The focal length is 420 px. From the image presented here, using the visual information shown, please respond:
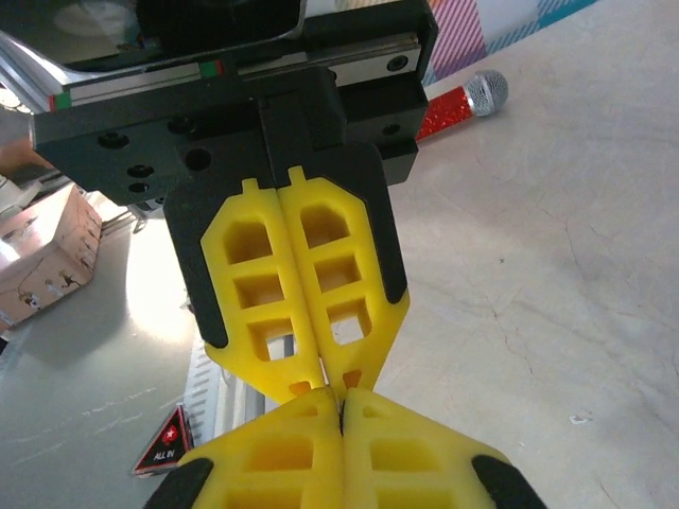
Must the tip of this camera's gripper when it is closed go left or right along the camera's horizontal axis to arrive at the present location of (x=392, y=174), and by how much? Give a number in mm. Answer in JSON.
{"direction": "right", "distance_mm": 19}

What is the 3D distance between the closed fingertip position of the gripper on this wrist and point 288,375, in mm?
15

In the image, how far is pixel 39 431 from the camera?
45.2 centimetres

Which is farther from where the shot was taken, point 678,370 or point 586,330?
point 586,330

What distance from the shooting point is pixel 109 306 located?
1.903 ft

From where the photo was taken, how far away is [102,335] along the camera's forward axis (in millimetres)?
535

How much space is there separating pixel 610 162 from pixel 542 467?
0.270 m

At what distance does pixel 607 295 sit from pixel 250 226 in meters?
0.280

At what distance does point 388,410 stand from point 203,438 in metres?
0.322

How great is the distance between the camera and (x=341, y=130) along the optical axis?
0.098m

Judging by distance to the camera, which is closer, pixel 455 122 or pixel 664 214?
pixel 664 214

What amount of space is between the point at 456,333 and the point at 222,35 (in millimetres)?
271

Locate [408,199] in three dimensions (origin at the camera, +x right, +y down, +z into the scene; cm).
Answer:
(8.1, -6.1, 45.4)

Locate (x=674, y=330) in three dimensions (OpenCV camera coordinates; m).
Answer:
(0.206, 0.045, 0.250)

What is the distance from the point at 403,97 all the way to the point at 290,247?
2.46 inches

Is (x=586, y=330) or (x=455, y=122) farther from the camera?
(x=455, y=122)

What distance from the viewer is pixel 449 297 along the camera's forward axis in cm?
34.1

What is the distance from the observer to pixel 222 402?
1.208 ft

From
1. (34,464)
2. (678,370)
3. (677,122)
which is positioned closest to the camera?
(678,370)

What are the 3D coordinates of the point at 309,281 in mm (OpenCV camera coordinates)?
(-6, 6, 97)

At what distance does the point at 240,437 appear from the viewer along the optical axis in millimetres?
70

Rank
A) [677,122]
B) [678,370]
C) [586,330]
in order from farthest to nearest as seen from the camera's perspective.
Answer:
[677,122] > [586,330] > [678,370]

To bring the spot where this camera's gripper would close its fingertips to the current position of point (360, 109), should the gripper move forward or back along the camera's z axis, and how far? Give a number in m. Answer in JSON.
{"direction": "forward", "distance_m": 0.030}

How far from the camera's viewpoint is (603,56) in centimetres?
47.7

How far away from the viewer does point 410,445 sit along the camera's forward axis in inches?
2.79

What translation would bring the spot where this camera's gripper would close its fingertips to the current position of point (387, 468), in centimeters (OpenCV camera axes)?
(0.8, 0.2, -1.9)

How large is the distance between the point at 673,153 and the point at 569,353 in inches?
8.19
